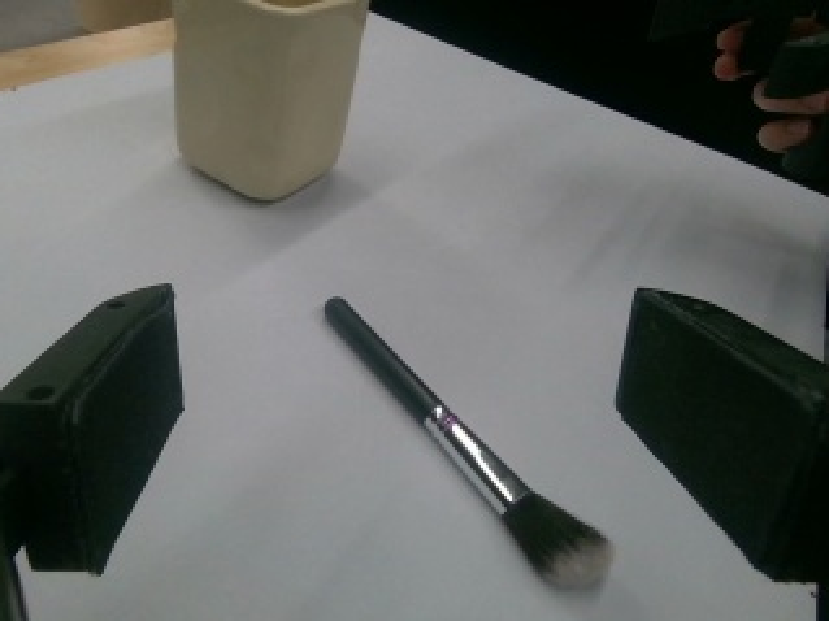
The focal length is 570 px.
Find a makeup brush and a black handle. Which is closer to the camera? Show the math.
Makeup brush: pixel (567, 549), depth ≈ 19.0 cm
Black handle: pixel (385, 365), depth ≈ 24.3 cm
Depths: 19.0 < 24.3
Answer: makeup brush
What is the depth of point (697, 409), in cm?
6.7
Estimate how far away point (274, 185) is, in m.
0.31
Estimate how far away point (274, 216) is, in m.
0.32
